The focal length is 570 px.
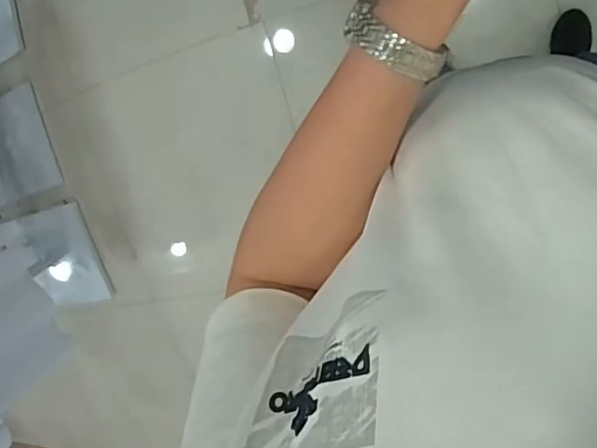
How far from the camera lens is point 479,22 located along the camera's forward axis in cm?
140.9

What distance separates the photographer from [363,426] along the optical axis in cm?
23.0

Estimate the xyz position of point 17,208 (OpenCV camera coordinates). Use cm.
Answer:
(-118.1, -2.9, 216.1)

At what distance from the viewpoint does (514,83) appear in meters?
0.361

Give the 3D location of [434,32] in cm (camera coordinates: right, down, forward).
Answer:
(7.9, -11.5, 32.2)

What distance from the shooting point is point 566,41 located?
126.4 cm

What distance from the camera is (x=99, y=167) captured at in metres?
1.962

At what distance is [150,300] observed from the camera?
205.7 cm

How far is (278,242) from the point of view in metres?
0.388

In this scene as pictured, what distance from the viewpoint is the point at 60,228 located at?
81.85 inches

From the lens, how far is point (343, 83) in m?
0.357
